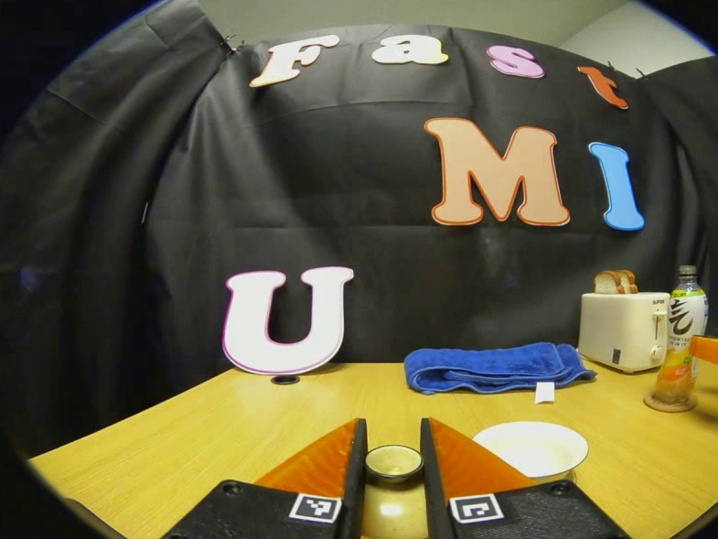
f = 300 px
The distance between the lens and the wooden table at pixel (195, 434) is 10.0 inches.
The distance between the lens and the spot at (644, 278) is 23.9 inches.
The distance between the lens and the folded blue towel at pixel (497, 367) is 17.3 inches.
